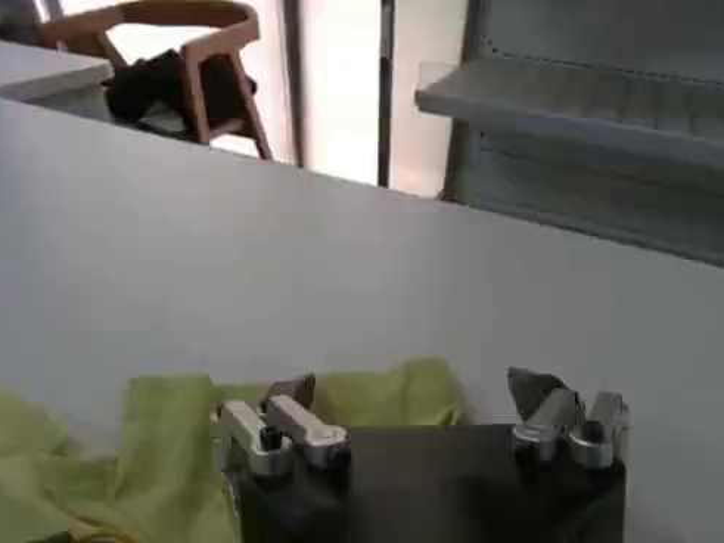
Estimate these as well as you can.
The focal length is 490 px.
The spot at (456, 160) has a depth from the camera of 1.30 m.
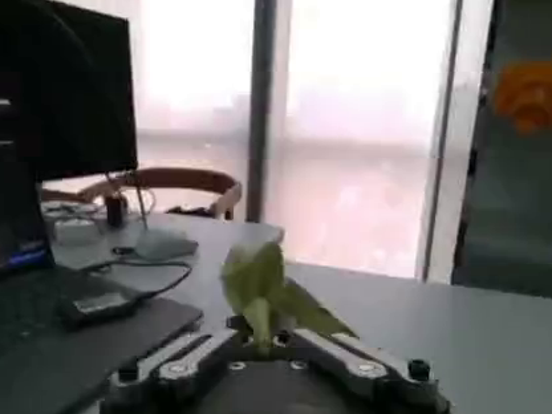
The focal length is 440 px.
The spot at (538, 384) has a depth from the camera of 0.41 m.
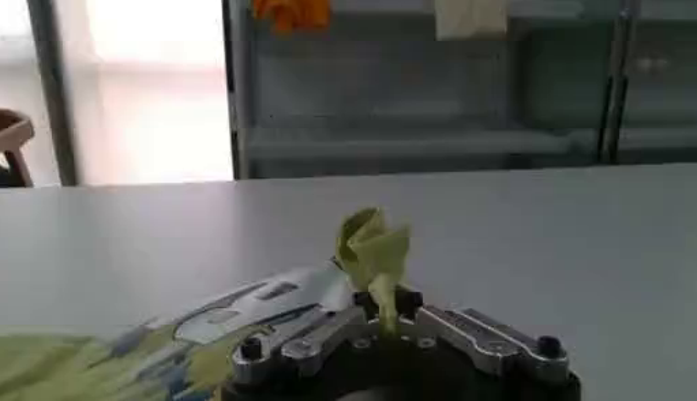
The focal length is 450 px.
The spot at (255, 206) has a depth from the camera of 0.52 m.
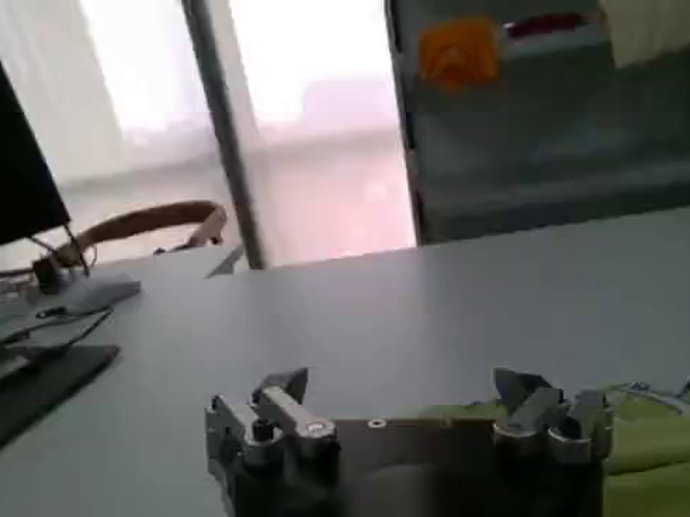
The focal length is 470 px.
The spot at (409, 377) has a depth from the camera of 0.38 m.
